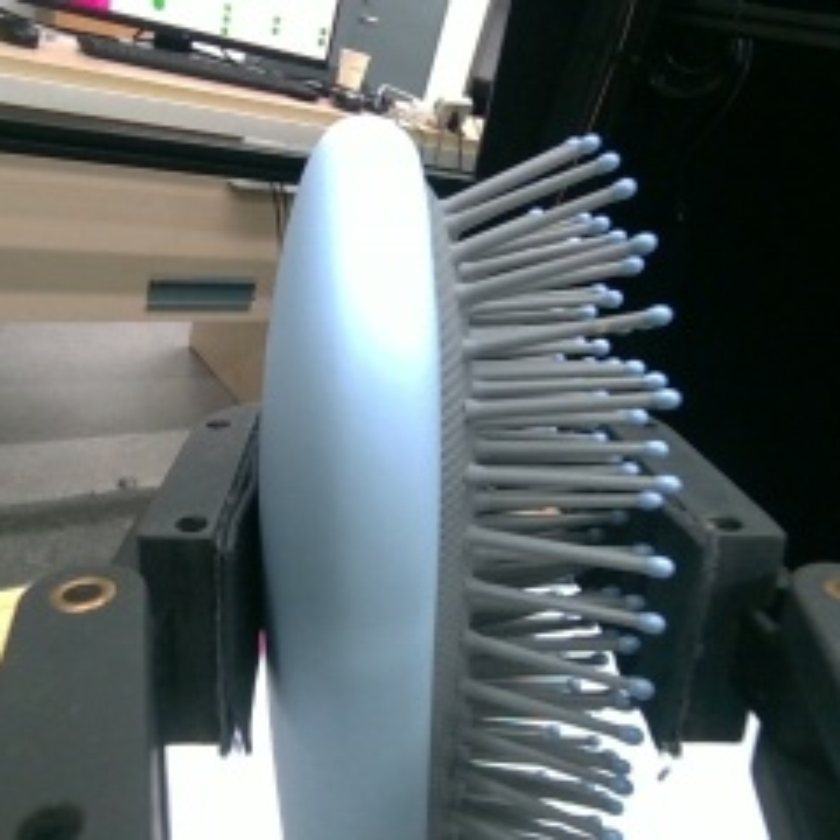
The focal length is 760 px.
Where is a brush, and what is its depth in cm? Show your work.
Pixel: (456, 484)
Opposite edges: (260, 479), (673, 479)
Size in pixels = 673 - 260 = 413 px
Real size ~ 4.4 cm
Distance = focal length * real size / size in pixels = 760 * 4.4 / 413 = 8.1 cm
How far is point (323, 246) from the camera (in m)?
0.08
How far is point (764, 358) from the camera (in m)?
1.17
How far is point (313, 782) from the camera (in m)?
0.08
